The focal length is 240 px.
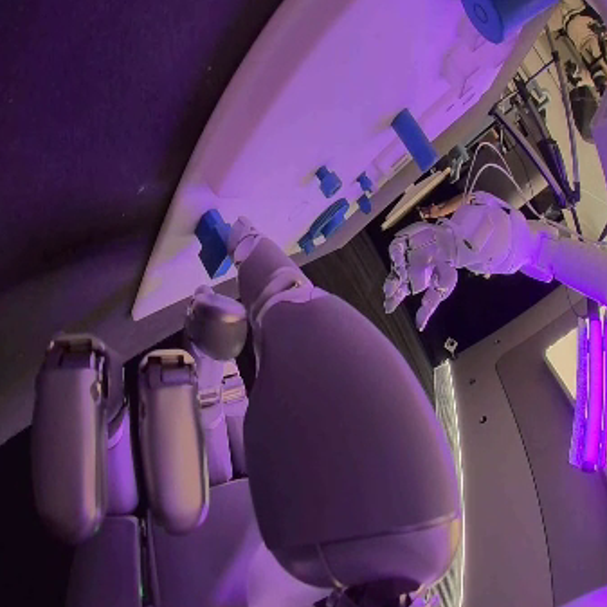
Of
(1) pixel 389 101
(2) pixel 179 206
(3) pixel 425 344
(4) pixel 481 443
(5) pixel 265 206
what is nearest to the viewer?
(2) pixel 179 206

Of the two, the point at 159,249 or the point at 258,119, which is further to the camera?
the point at 159,249

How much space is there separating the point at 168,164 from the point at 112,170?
0.92 inches

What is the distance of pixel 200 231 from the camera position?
0.395 feet

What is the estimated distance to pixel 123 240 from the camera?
0.09 metres

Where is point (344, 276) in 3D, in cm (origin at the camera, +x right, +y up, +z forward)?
(28.0, 14.7, 163.8)

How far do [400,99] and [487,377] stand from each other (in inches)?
109.71

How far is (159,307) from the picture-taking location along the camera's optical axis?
6.85 inches

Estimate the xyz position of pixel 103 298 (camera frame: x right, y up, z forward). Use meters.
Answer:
(-0.114, 0.005, 0.110)

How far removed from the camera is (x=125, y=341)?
179 millimetres

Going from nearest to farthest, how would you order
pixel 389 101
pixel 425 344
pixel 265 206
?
pixel 389 101 < pixel 265 206 < pixel 425 344

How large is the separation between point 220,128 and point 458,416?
8.574 feet

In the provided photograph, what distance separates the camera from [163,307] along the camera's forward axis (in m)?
0.18

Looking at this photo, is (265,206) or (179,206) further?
(265,206)

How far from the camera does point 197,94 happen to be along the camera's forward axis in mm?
66

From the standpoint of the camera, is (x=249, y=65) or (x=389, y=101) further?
(x=389, y=101)

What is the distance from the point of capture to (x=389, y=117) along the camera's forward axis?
146 millimetres

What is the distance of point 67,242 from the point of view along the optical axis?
0.210 ft

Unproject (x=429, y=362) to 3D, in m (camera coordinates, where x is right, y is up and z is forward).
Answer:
(1.562, -0.548, 2.753)

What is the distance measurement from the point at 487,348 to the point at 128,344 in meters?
3.28

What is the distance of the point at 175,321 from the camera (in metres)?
0.24

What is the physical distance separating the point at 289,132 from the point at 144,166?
5.9 cm

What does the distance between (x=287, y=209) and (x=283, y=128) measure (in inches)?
4.02
